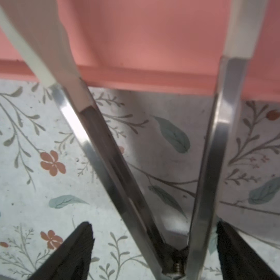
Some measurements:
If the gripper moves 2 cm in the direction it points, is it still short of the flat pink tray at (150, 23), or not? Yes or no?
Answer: Yes
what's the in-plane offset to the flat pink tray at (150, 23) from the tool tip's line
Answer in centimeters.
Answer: left: 0.1 and up: 9.4
